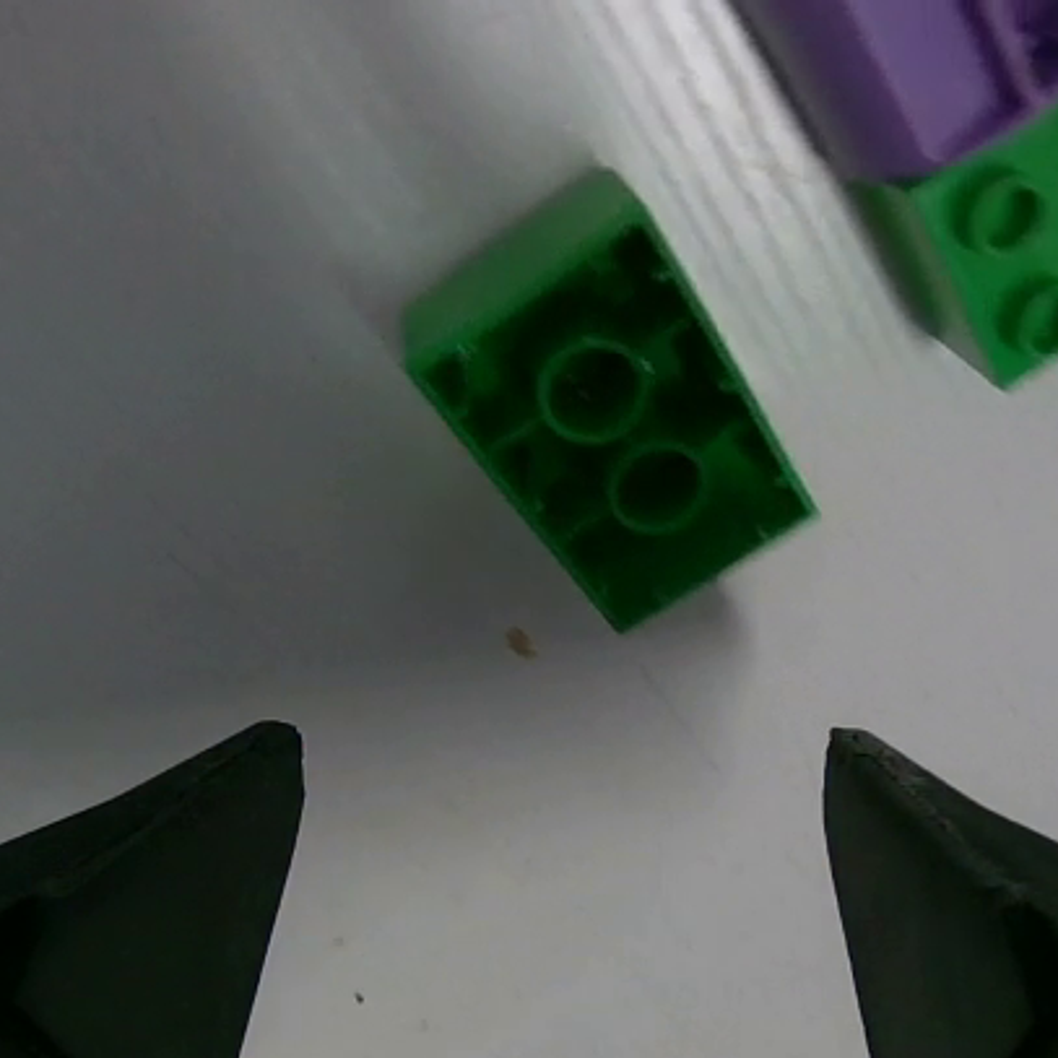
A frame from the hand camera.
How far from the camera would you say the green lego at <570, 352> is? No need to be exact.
Roughly 12 cm.
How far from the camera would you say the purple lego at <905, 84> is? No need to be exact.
Roughly 11 cm.
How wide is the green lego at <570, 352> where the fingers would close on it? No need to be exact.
Roughly 3 cm.
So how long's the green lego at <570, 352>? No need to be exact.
Roughly 5 cm.
